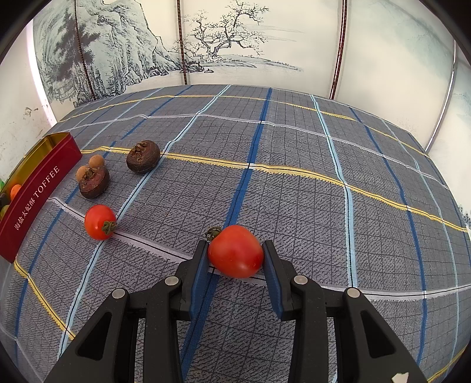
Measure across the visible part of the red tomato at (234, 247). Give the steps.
Real size ≈ 3.3 cm
Edge pixels: (231, 225), (238, 278)
Size in pixels = √((238 - 231)² + (278 - 225)²) = 53 px
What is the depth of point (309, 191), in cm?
16.4
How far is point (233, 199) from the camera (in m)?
0.158
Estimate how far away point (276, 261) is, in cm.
9.4
